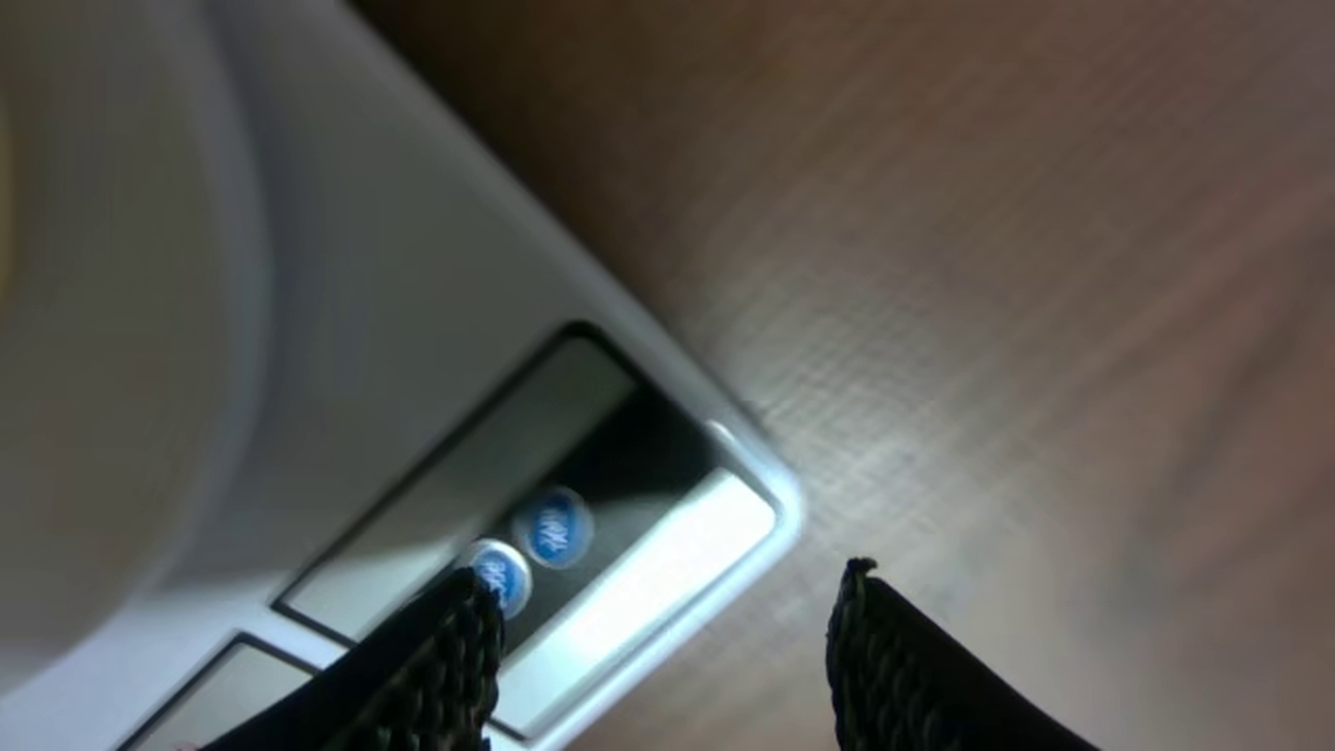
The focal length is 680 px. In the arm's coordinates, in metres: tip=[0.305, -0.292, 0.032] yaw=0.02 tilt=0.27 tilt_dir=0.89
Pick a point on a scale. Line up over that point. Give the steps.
Scale: at (493, 418)
Where the gripper would land: (645, 542)
Error right in the image ≈ -0.023 m
Error up in the image ≈ 0.025 m
Image right, in the arm's axes = (cos(yaw), sin(yaw)) = (cos(0.02), sin(0.02)) = (1.000, 0.020)
Image up, in the arm's axes = (-sin(yaw), cos(yaw)) = (-0.020, 1.000)
Move = error right × image right + error up × image up = -0.023 × (1.000, 0.020) + 0.025 × (-0.020, 1.000) = (-0.024, 0.025) m
Goal = tip + move = (0.305, -0.292) + (-0.024, 0.025) = (0.281, -0.267) m
Length of the move = √((-0.024)² + 0.025²) = 0.035 m
Lined up to begin with (within 0.02 m)? 0.035 ≥ 0.02, so no
